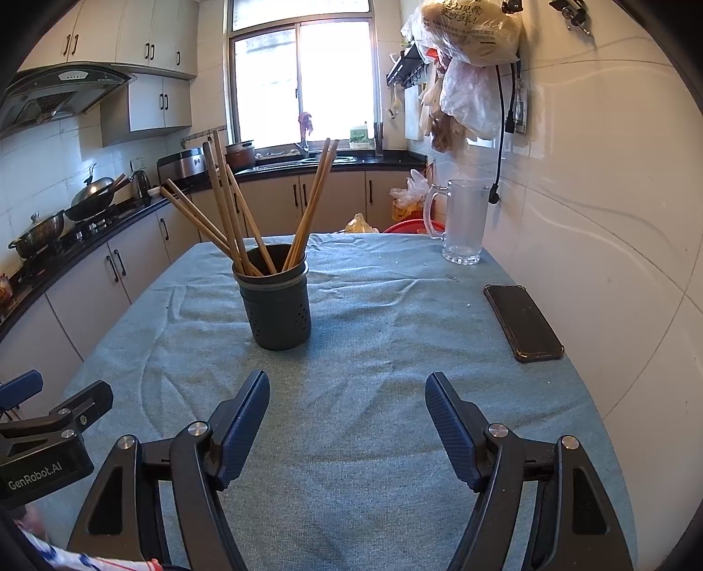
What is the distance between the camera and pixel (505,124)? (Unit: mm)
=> The depth of pixel (505,124) is 454 mm.
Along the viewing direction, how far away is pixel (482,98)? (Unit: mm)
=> Seen from the camera, pixel (482,98) lies at a depth of 484 mm.
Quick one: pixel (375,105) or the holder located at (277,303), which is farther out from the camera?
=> Seen from the camera, of the holder located at (277,303) and pixel (375,105) the further one is pixel (375,105).
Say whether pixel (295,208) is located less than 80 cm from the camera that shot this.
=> nope
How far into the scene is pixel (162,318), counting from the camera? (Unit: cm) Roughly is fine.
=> Pixel (162,318) has a depth from the camera of 36 cm.
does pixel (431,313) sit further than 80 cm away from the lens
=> nope
